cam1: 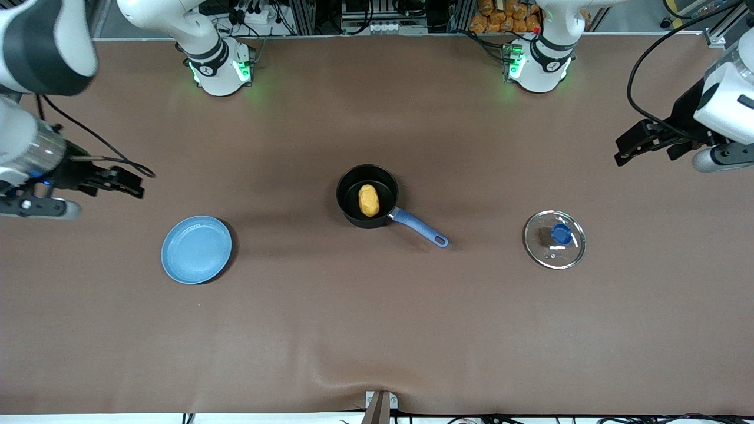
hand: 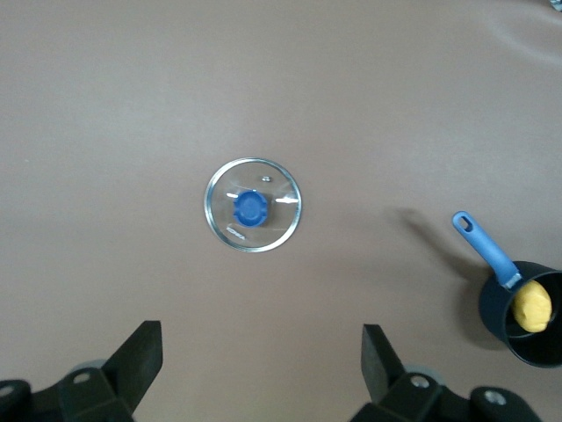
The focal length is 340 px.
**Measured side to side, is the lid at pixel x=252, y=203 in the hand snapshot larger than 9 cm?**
yes

